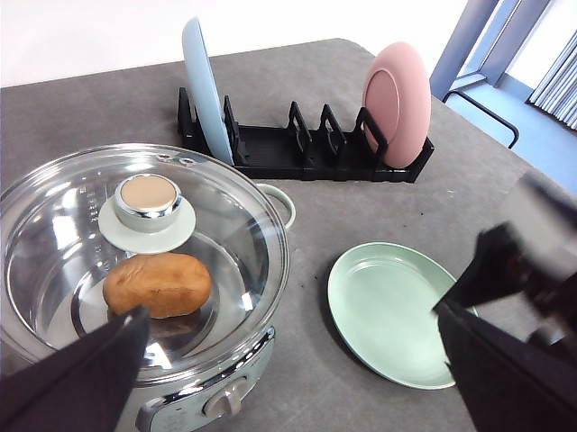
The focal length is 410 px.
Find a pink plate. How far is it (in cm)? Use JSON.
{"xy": [398, 90], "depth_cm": 61.5}
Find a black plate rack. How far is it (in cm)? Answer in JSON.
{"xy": [297, 152], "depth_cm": 70.4}
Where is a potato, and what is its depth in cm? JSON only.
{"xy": [169, 283], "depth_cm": 36.7}
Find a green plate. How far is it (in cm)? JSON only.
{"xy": [385, 287], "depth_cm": 55.6}
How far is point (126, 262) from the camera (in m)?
0.378
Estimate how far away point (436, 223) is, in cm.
68.0
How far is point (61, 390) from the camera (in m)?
0.073
